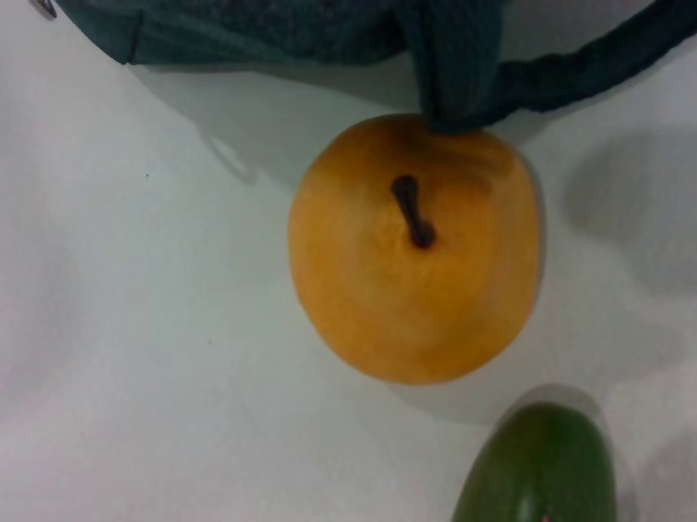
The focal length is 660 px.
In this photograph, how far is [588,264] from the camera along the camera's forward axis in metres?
0.21

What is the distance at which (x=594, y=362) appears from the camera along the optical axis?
0.21 meters

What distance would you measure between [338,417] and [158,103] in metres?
0.12

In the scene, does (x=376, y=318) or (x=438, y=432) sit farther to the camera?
(x=438, y=432)

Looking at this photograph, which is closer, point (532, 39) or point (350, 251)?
point (350, 251)

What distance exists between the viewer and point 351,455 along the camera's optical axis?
8.34 inches

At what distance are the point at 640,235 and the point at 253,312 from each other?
0.13 m

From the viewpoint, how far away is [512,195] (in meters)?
0.17

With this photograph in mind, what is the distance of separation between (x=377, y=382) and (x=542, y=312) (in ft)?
0.19

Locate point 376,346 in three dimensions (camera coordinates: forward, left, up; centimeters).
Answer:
(16.8, -0.5, -2.1)

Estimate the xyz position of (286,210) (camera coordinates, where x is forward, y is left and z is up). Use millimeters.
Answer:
(223, 23, 18)

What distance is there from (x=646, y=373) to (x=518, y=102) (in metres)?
0.09

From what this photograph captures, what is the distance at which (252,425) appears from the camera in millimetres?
217

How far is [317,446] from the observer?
0.701ft

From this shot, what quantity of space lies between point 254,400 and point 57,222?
94mm

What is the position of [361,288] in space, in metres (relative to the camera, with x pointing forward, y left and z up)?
(0.162, -0.001, -0.006)

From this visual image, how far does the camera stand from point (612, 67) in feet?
0.63

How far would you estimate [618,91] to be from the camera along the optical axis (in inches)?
8.44

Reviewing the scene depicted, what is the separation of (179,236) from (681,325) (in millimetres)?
165

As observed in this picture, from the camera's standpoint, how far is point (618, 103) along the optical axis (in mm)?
214
